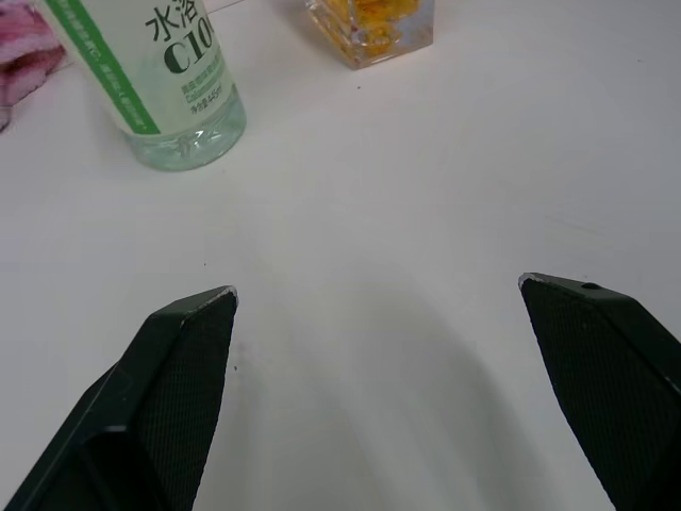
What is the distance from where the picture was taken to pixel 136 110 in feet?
0.568

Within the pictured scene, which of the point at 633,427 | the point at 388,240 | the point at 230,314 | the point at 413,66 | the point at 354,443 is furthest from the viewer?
the point at 413,66

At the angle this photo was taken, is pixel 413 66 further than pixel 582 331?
Yes

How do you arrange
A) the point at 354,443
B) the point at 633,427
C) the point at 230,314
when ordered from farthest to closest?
the point at 354,443 > the point at 230,314 > the point at 633,427

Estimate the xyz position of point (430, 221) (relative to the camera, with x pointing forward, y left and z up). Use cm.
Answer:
(17.0, -3.7, 1.3)

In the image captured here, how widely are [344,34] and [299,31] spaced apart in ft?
0.189

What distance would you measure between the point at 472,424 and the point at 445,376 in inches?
0.63

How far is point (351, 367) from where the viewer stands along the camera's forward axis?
0.456 feet

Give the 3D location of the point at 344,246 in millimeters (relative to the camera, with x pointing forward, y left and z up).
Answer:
(169, -2, 3)

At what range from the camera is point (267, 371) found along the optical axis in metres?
0.142

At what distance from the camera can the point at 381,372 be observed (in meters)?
0.137

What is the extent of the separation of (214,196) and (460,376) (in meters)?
0.135

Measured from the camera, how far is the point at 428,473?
11.8cm

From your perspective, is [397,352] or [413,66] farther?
[413,66]

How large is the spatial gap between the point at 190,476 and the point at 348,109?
0.194 meters

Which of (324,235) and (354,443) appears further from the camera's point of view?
(324,235)

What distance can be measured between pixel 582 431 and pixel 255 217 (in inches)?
5.73

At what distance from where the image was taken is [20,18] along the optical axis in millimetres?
252

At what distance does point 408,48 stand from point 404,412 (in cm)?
19.9

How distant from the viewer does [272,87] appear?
243 millimetres

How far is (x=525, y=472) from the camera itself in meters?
0.114

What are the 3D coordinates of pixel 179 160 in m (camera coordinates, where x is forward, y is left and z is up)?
(0.196, 0.075, 0.044)

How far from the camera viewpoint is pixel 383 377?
5.34 inches
